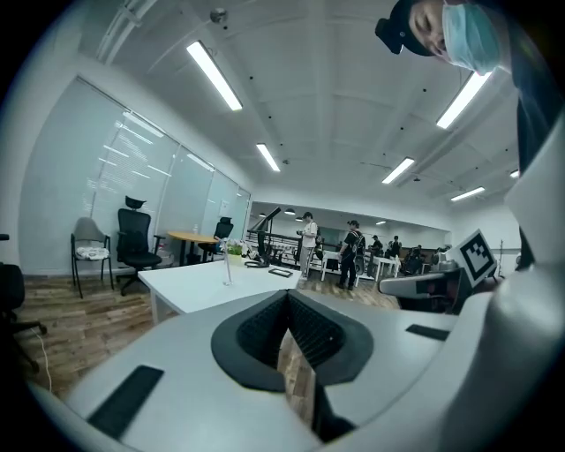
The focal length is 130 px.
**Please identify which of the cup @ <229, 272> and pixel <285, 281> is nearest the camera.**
The cup @ <229, 272>

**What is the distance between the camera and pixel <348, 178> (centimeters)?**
419 centimeters

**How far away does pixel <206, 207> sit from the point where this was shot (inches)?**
116 inches

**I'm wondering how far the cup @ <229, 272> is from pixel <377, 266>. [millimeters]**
4924 millimeters

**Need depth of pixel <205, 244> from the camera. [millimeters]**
2382 millimeters

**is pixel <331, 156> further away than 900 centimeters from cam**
No

